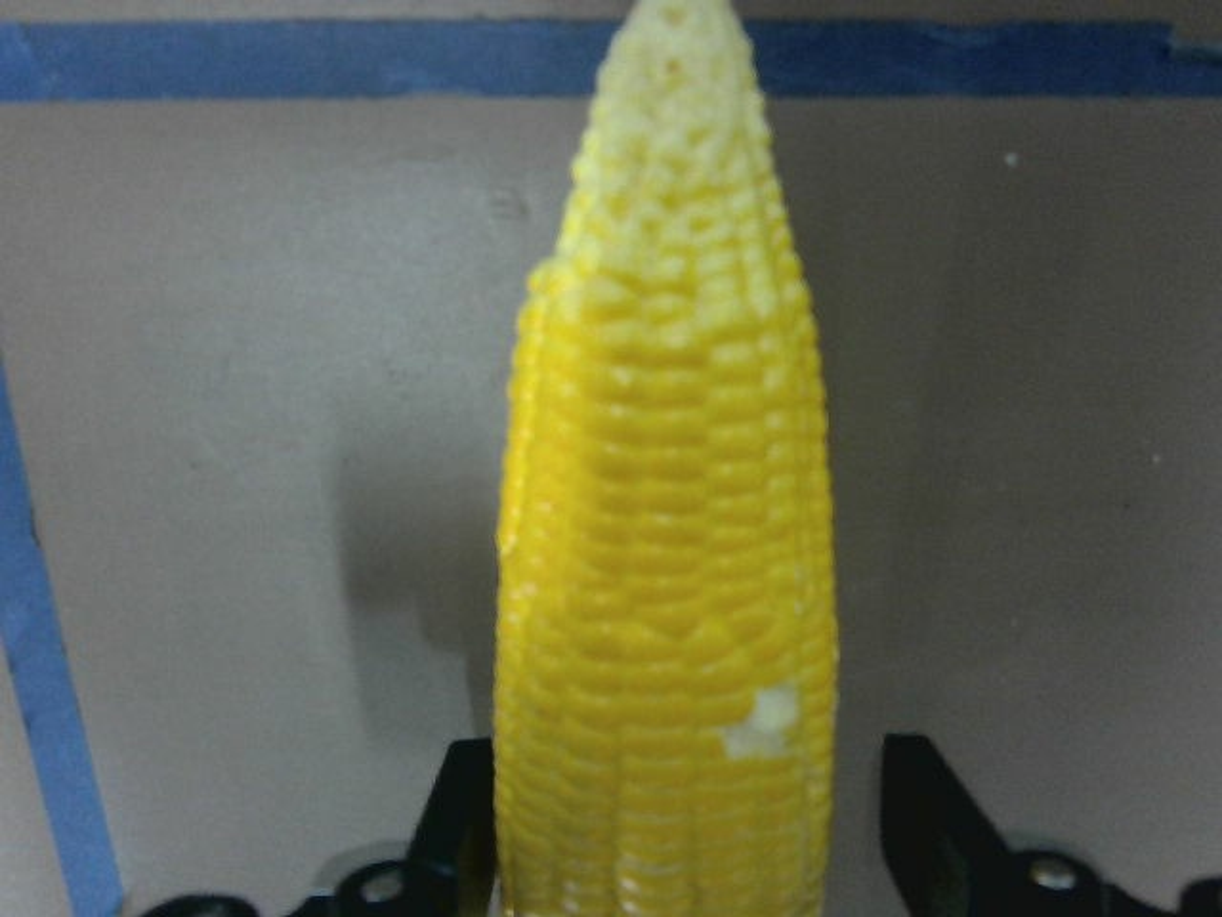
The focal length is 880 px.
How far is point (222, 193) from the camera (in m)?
0.12
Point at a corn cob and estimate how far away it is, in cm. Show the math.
Position in the image: (669, 619)
Edges: (506, 458), (825, 458)
Apparent size = 825 - 506 = 319 px
True size ≈ 4.1 cm
Distance = focal length * true size / apparent size = 880 * 4.1 / 319 = 11.3 cm
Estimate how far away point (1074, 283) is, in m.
0.14
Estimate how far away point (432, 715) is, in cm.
15.5
